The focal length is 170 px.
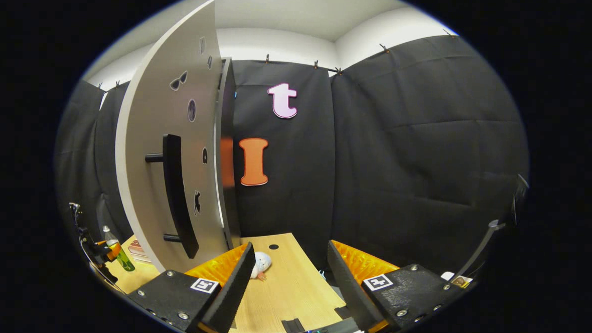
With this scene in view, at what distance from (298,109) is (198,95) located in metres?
0.864

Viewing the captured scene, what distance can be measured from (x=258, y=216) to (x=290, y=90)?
1011mm

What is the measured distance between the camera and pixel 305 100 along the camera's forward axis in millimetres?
1059

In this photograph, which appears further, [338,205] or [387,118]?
[338,205]

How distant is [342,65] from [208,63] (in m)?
1.946

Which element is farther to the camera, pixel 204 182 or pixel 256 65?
pixel 256 65

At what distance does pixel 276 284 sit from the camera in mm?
475

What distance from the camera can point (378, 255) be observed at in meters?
0.746

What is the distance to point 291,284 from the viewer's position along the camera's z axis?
18.70 inches

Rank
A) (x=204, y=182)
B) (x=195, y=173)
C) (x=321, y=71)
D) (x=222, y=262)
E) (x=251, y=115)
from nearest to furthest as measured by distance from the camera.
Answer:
1. (x=222, y=262)
2. (x=195, y=173)
3. (x=204, y=182)
4. (x=251, y=115)
5. (x=321, y=71)

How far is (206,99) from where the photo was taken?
313 mm

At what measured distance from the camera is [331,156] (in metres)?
1.118

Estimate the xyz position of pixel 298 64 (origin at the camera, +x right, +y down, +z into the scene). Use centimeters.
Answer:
(3.3, -93.5, 105.7)

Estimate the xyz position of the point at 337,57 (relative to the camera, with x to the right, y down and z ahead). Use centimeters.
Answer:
(59.4, -172.1, 170.0)

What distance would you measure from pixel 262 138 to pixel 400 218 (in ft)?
3.130

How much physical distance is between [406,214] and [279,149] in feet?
2.797

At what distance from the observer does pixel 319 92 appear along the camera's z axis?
1.089m

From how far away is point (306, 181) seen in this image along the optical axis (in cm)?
107.7

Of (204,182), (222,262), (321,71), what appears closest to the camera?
(222,262)

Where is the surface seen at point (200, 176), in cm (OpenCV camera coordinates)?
(-20.0, 2.2, 29.8)

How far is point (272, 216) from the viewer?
1.022m

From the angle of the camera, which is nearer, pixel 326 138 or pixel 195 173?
pixel 195 173

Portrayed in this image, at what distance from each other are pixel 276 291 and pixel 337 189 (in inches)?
33.95
